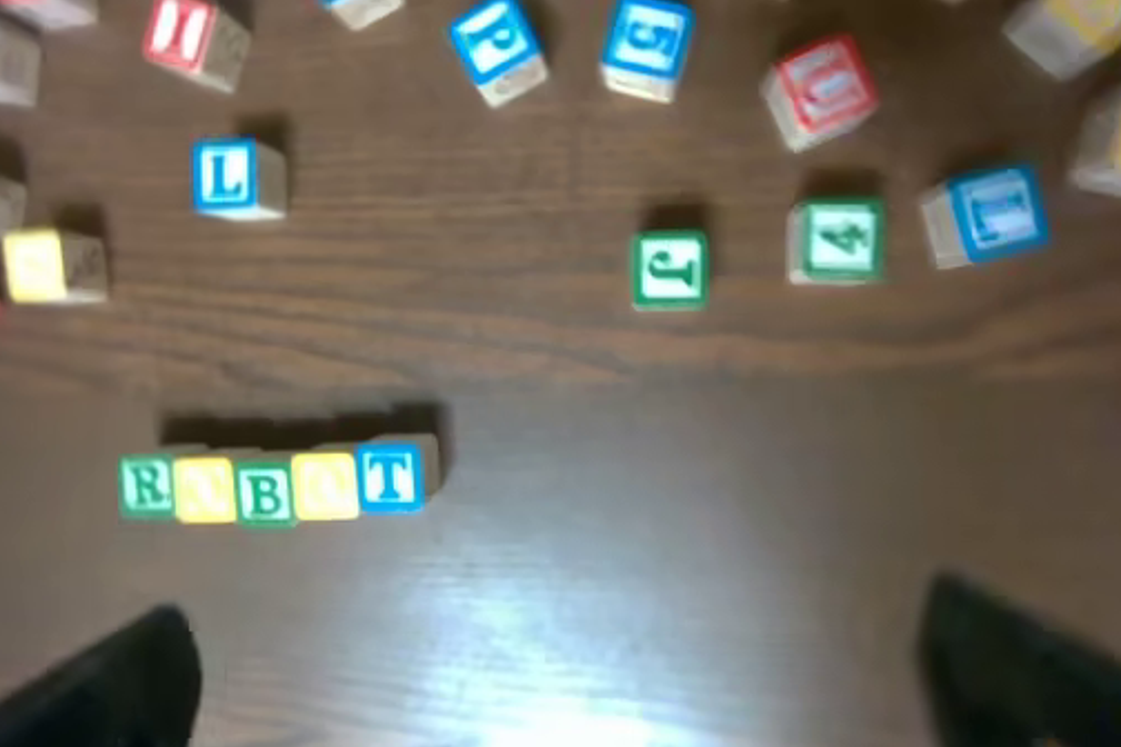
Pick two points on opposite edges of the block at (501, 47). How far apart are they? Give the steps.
True span: about 3.0 cm
Edges: (466, 65), (532, 33)
Apparent span = sqrt((532 - 466)^2 + (65 - 33)^2) = 73 px
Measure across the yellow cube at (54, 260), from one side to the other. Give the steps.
True span: about 3.5 cm
Edges: (54, 230), (54, 303)
Apparent span = 303 - 230 = 73 px
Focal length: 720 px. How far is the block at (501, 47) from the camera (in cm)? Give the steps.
Distance = focal length * true span / apparent span = 720 * 3.0 / 73 = 29.6 cm
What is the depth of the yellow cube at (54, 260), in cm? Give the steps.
Distance = focal length * true span / apparent span = 720 * 3.5 / 73 = 34.5 cm
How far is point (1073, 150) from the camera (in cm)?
29.7
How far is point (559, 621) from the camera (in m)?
0.35
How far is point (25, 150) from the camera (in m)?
0.37
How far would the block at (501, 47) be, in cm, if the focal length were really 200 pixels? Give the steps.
Distance = focal length * true span / apparent span = 200 * 3.0 / 73 = 8.2 cm
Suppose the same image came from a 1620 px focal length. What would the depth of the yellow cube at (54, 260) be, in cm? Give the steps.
Distance = focal length * true span / apparent span = 1620 * 3.5 / 73 = 77.7 cm
